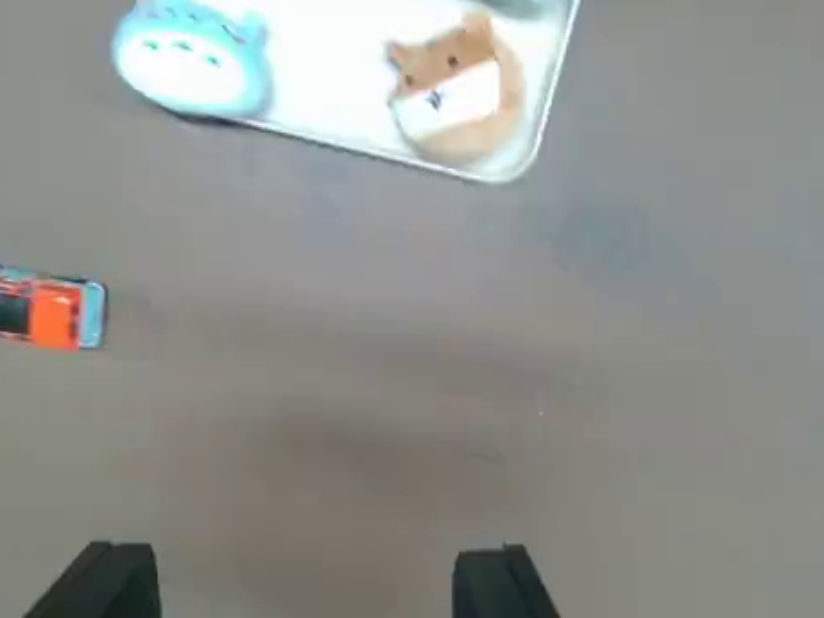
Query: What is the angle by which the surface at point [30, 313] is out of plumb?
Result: 89 deg
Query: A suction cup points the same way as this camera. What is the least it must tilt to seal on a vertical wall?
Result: 82 deg
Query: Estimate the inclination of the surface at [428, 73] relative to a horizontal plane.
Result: 48 deg
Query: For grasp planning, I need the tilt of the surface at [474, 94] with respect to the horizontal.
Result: 9 deg
